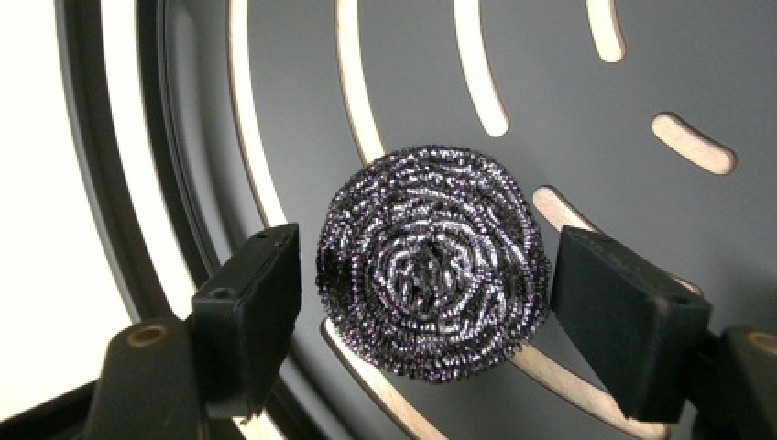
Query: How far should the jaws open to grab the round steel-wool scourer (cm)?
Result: 4.9
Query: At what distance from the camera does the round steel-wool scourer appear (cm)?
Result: 8.2
